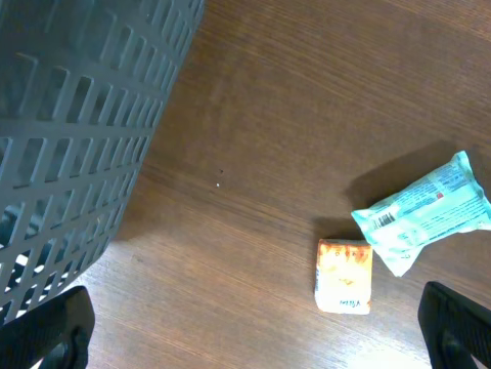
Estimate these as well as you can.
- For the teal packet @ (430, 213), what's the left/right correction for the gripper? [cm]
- Just about 16.4 cm right.
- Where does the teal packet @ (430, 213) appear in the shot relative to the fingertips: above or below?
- In the shot, the teal packet @ (430, 213) is above the fingertips.
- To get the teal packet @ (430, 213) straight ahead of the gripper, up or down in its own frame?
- The gripper should go down.
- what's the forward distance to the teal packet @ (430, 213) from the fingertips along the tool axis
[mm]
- The teal packet @ (430, 213) is 202 mm ahead.
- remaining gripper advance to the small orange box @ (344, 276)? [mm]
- That'd be 198 mm.
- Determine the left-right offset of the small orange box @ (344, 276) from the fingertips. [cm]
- Best guess: 8.9 cm right.
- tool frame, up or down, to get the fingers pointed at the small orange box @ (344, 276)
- It's down in the gripper's frame.
